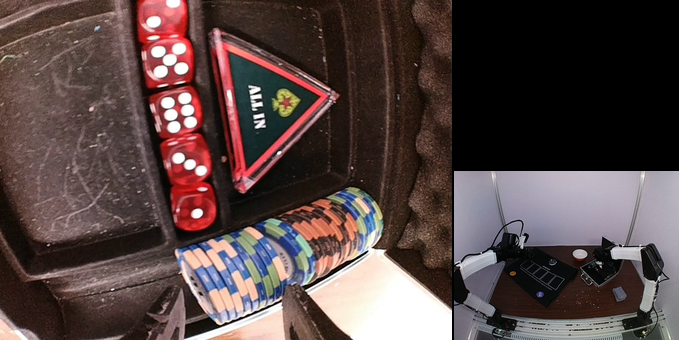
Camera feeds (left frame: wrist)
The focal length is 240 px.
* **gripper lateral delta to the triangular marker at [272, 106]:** 1.7 cm right.
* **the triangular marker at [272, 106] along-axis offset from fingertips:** 3.8 cm.
